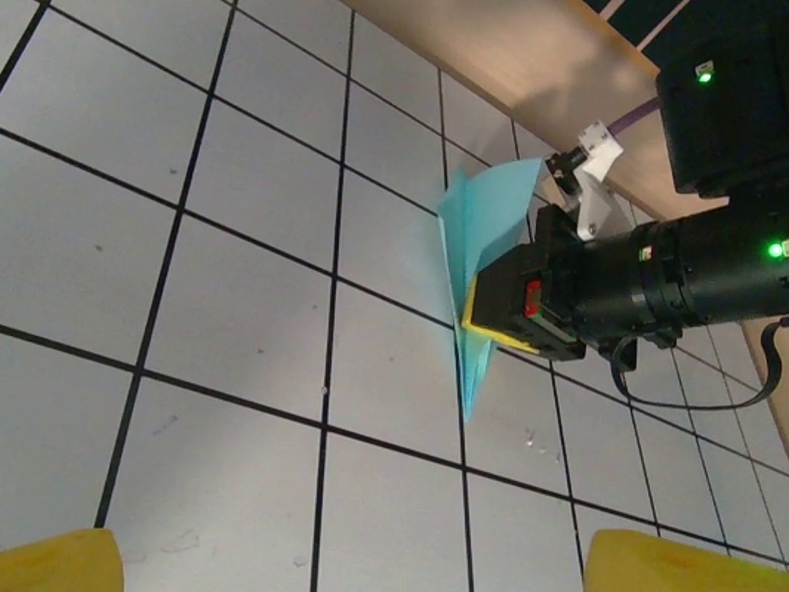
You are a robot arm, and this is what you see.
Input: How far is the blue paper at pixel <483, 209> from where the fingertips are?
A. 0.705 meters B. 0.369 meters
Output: B
